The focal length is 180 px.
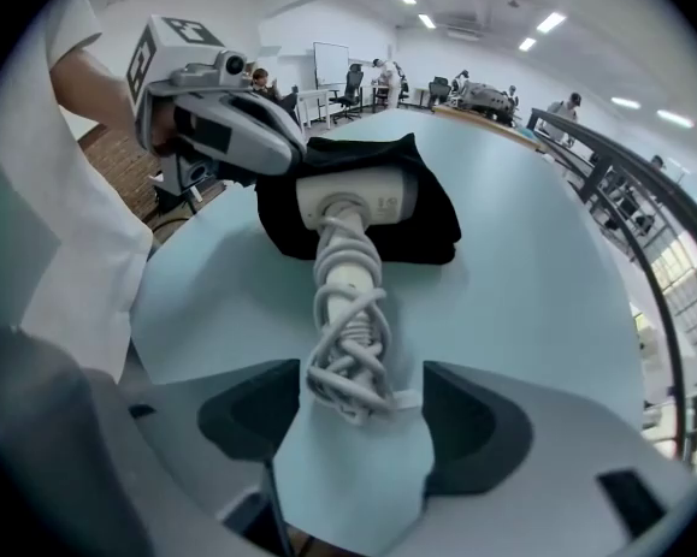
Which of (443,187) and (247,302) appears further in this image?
(443,187)

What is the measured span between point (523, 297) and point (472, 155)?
43.4 cm

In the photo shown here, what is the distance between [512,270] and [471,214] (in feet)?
0.35

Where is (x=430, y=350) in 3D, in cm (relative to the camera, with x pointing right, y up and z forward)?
(7.0, -6.3, 14.3)

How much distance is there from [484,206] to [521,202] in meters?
0.12

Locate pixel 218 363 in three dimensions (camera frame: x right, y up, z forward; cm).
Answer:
(-12.5, -8.2, 14.7)

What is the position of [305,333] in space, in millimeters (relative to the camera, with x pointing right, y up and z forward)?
(-39, -50, 160)

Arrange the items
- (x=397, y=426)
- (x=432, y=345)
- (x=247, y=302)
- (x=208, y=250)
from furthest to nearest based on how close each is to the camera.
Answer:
(x=208, y=250)
(x=247, y=302)
(x=432, y=345)
(x=397, y=426)

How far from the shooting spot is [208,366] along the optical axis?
0.477 ft

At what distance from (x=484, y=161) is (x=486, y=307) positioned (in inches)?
17.46

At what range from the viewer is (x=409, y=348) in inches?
5.75

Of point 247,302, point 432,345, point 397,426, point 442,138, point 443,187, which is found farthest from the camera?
point 442,138

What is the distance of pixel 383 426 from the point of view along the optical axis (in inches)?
4.55

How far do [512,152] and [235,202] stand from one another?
0.88 meters

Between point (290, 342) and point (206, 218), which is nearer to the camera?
point (290, 342)

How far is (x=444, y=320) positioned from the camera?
15.6 centimetres

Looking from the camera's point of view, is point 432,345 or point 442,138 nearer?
point 432,345

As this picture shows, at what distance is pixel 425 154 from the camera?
0.35 metres

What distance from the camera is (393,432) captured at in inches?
4.42

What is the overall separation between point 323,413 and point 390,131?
665 mm

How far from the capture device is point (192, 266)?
21.1 centimetres

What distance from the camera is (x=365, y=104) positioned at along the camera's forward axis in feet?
13.19

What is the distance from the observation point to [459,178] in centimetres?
29.4
